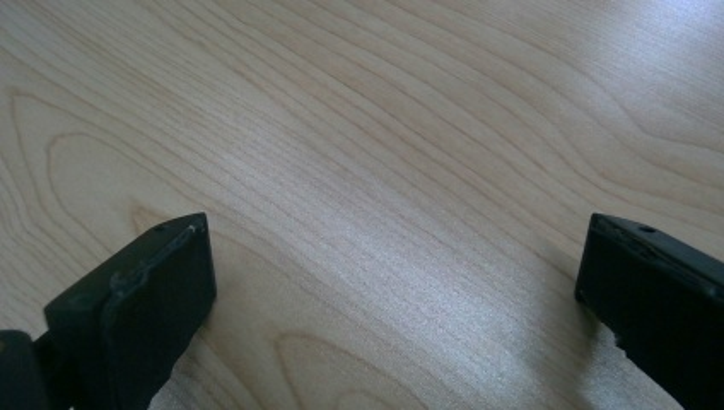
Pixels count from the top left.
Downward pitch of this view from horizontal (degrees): 64°
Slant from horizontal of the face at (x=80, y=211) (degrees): 0°
